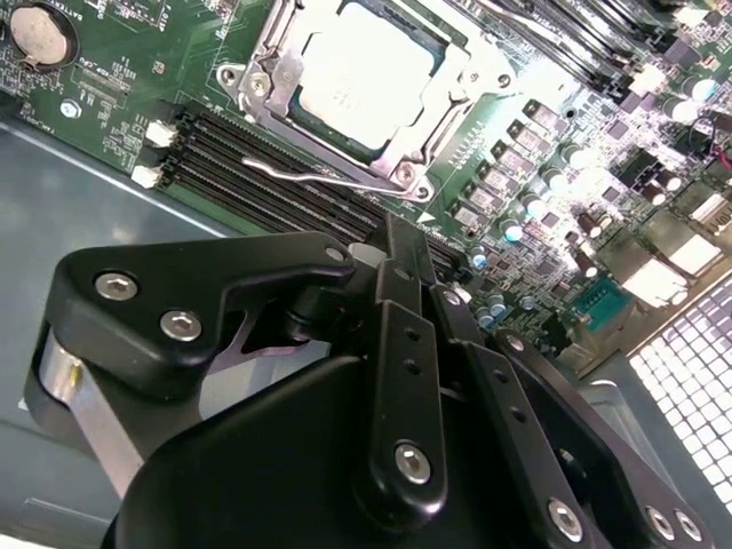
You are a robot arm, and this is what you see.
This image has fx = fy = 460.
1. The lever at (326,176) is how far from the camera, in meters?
Roughly 0.200 meters.
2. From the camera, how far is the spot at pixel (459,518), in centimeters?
6.8 centimeters from the camera.
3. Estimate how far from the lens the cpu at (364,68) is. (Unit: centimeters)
Close to 17.1 centimeters.
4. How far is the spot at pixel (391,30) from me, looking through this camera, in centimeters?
Somewhere near 16.4 centimeters.
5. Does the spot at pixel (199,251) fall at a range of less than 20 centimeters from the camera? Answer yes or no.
yes
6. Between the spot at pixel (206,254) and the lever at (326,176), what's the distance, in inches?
About 4.5 inches apart.
